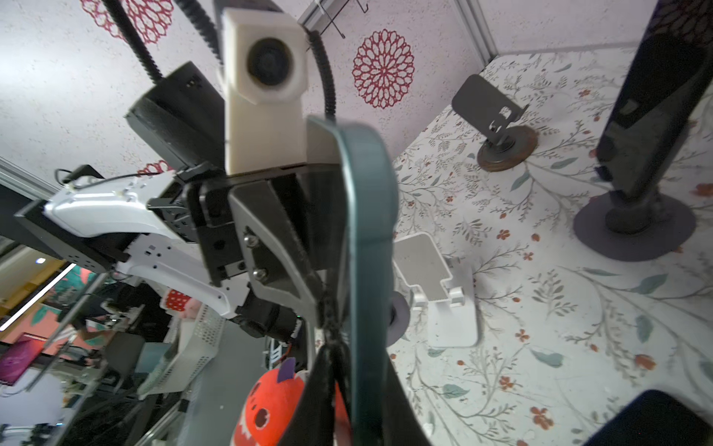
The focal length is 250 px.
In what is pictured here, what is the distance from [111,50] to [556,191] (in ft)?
2.814

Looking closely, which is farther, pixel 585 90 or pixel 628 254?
pixel 585 90

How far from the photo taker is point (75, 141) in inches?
22.92

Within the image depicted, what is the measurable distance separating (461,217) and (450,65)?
484mm

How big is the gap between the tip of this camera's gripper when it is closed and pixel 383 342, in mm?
44

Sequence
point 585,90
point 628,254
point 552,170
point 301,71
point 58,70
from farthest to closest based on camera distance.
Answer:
point 58,70, point 585,90, point 552,170, point 628,254, point 301,71

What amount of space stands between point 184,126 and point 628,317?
1.324 ft

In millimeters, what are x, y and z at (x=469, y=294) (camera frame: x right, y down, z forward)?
(152, 97, 328)

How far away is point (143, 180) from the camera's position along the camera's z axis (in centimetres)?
31.2

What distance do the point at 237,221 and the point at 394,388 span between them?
0.337ft

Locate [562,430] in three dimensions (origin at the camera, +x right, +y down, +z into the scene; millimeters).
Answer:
(180, 174, 216)

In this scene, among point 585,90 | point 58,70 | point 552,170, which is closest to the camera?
point 552,170

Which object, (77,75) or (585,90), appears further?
(77,75)

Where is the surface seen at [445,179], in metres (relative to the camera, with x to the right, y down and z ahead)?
(0.184, -0.069, 0.504)

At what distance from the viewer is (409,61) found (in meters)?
0.662

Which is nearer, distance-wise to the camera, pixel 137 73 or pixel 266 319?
pixel 266 319

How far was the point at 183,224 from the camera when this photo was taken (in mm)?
271

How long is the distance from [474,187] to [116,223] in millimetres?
549

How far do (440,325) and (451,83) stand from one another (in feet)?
2.110

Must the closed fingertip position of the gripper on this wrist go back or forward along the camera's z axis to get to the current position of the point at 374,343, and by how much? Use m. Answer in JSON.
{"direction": "back", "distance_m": 0.038}

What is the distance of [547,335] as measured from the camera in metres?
0.258

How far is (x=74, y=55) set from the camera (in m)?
0.513

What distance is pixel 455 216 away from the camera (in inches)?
17.04

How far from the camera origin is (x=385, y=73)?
663 mm

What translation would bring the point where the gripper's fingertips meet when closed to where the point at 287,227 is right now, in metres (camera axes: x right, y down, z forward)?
(-0.030, -0.046, 0.023)

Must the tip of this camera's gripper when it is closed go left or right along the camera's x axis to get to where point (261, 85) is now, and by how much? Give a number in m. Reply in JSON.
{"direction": "left", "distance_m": 0.044}

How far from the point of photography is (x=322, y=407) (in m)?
0.065
